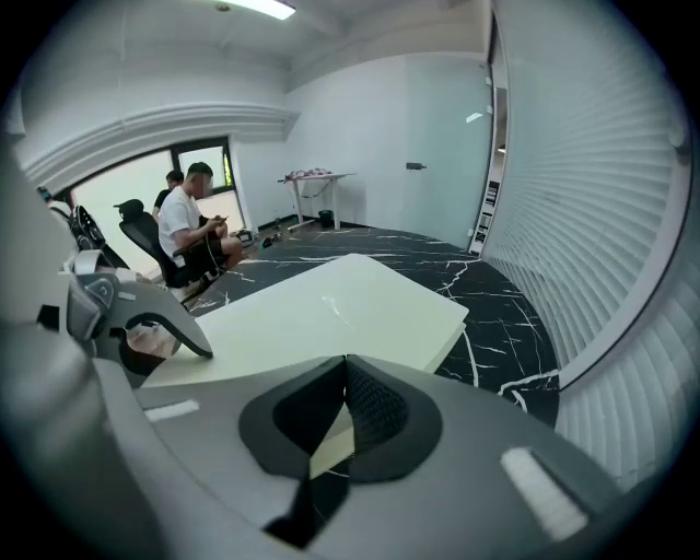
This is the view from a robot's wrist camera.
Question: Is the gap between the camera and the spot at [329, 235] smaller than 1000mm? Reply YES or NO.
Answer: YES.

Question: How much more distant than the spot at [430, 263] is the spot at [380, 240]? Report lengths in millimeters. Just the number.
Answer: 131

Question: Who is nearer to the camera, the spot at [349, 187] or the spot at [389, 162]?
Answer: spot at [389, 162]

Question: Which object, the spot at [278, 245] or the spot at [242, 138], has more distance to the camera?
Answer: spot at [242, 138]

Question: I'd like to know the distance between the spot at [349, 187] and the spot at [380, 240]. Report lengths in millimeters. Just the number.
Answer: 2145

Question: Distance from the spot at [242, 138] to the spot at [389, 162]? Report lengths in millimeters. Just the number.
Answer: 2356

